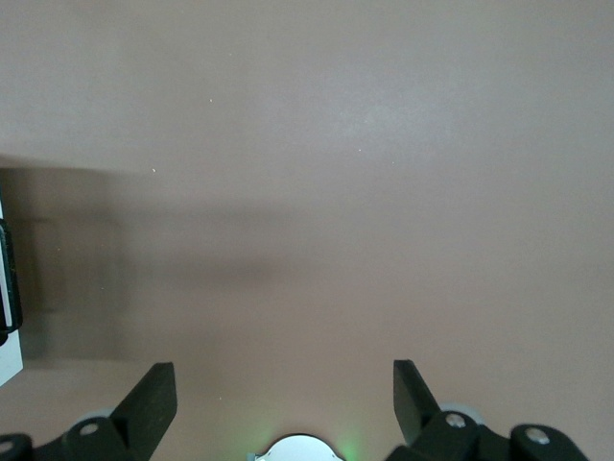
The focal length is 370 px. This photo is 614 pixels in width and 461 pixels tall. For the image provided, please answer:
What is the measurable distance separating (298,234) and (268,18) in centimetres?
34.6

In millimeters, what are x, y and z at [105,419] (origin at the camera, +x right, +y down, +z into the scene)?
(-61, 56, 109)

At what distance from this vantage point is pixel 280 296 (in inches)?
26.20

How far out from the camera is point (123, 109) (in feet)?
1.984

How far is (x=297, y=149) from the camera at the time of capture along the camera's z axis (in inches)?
24.11

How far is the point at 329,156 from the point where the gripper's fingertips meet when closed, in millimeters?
488

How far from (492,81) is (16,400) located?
104.1 cm

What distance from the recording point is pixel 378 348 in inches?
26.88

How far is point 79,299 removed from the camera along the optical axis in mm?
673

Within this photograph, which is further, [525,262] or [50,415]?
[50,415]

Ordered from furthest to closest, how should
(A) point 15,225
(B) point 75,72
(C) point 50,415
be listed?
1. (C) point 50,415
2. (A) point 15,225
3. (B) point 75,72

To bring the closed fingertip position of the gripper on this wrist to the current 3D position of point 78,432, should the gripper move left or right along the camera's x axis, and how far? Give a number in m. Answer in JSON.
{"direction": "left", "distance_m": 0.053}

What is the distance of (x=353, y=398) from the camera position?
70.5 centimetres

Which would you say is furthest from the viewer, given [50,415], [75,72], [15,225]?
[50,415]

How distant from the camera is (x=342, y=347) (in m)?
0.683

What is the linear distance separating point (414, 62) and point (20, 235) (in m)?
0.734

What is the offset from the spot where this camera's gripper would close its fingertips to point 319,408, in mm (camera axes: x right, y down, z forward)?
(31, 280, 547)

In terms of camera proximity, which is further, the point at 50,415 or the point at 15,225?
the point at 50,415

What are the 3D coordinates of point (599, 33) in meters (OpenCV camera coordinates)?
(0.445, -0.305, 0.567)

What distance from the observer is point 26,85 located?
599mm

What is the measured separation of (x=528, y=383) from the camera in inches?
27.24

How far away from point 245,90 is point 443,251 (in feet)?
1.404

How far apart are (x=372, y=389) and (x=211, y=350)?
12.29 inches

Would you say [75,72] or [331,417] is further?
[331,417]

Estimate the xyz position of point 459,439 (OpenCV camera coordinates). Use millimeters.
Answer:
(39, 54, 96)

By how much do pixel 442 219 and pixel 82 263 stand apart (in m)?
0.638

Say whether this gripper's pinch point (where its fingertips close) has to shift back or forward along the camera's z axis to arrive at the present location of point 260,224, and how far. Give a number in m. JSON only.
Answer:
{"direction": "forward", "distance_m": 0.476}
